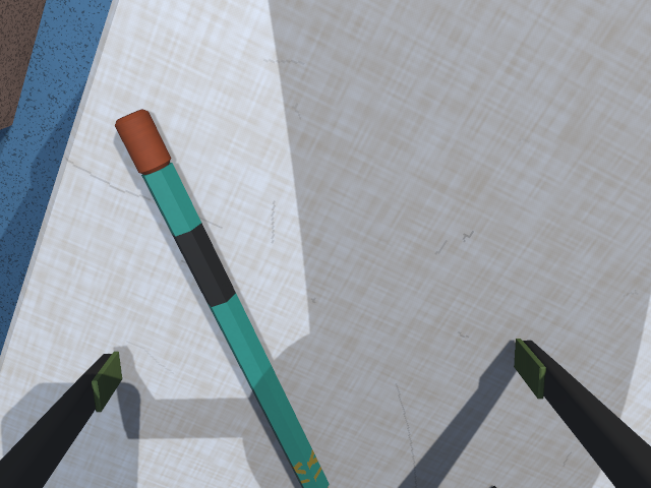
The pencil at (218,291) sits 14.0 centimeters from the camera.
In this photo, of pixel (553,84) and pixel (257,443), the one closer to the camera is pixel (553,84).
In this image, the depth of pixel (561,436) is roughly 16.8 centimeters.
Seen from the camera, pixel (7,299) lies at a depth of 104.0 centimeters.
From the viewpoint of this photo, pixel (359,484) is 17.5 centimeters away.
From the viewpoint of this photo, pixel (111,312) is 15.2 centimeters away.
Measured from the camera, pixel (594,11) is 12.3 centimeters away.
